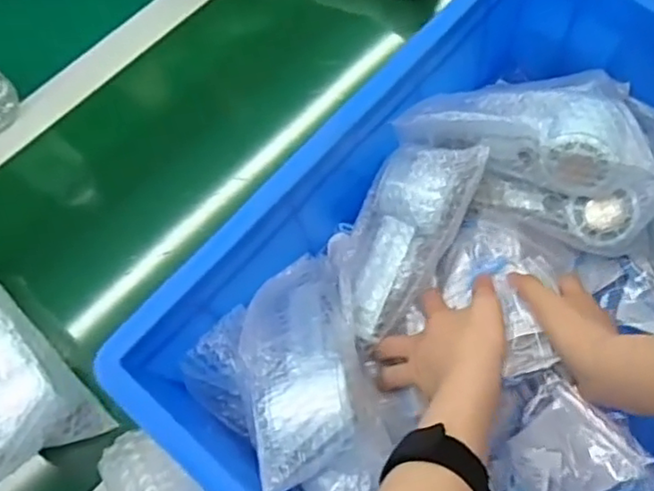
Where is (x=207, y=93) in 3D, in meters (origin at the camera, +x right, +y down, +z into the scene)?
(-0.204, -0.267, 1.136)

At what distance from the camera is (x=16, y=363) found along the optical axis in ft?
1.713

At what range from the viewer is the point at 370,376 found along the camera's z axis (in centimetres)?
52.9

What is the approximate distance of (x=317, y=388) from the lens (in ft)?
1.401

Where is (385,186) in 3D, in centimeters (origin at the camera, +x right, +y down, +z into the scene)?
(4.8, -4.8, 50.5)

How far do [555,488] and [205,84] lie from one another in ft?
2.999

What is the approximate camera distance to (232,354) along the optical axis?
0.468 m

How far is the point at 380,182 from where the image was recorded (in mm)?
507

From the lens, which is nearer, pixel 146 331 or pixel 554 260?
pixel 146 331

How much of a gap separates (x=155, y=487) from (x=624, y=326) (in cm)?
38.9

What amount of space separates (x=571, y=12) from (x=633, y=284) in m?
0.243

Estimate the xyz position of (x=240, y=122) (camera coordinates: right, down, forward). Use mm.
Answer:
(-154, -226, 1188)

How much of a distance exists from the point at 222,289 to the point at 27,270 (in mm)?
391

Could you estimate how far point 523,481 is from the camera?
439 millimetres

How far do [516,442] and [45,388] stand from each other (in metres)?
0.363

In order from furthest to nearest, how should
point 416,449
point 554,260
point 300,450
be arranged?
point 554,260 > point 300,450 > point 416,449

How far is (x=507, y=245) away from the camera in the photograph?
0.500 m

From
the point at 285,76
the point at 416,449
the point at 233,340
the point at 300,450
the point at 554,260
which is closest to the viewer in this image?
the point at 416,449

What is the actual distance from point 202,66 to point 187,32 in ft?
0.195

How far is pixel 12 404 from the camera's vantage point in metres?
0.506

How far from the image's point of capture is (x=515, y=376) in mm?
441

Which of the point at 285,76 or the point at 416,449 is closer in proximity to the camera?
the point at 416,449

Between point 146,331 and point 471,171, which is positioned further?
point 471,171
